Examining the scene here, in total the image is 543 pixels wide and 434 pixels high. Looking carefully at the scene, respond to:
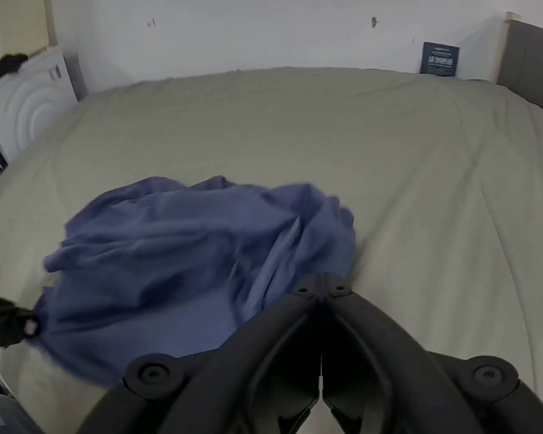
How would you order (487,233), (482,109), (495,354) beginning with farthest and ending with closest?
(482,109), (487,233), (495,354)

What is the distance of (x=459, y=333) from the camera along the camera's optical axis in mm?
184

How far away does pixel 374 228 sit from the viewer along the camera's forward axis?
281 millimetres

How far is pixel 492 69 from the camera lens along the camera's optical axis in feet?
1.98

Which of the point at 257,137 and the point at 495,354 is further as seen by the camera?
the point at 257,137

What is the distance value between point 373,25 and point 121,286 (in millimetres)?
1061

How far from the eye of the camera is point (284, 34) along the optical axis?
771 mm

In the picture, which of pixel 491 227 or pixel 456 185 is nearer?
pixel 491 227

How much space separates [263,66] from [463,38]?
0.89 m

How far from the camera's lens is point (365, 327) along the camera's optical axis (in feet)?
0.24

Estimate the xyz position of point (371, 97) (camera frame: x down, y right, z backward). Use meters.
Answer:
(-0.292, 0.240, -0.511)

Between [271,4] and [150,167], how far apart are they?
77.7cm

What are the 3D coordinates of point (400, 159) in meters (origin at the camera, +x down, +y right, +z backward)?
(-0.091, 0.210, -0.352)

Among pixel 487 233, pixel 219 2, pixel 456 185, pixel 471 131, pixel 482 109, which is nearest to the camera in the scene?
pixel 487 233

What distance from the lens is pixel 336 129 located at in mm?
430

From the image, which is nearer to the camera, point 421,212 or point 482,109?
point 421,212

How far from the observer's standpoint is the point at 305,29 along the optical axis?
742 mm

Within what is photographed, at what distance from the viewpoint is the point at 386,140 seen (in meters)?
0.39

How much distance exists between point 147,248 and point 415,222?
0.31 meters

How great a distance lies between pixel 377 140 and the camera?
39.4 cm

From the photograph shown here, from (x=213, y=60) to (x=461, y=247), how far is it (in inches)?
42.52

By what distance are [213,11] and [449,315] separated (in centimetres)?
114.2

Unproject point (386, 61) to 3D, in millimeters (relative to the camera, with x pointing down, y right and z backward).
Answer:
(-632, 452, -771)
